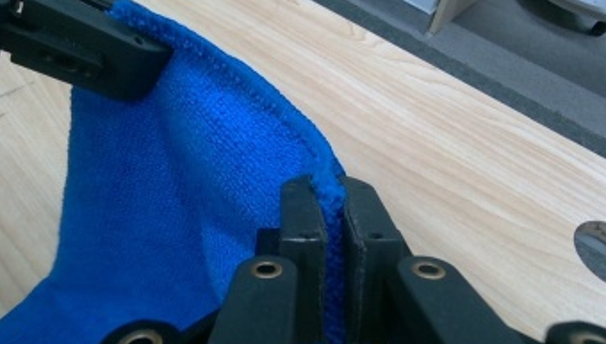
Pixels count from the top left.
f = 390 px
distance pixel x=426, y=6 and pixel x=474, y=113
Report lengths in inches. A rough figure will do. approx 48 in
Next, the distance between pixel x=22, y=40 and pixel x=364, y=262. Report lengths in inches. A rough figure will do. 4 in
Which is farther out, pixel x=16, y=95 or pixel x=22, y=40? Pixel x=16, y=95 is farther.
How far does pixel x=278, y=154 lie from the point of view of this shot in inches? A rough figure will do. Looks like 4 in.
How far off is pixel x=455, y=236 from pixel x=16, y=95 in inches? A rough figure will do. Around 13 in, point to point.
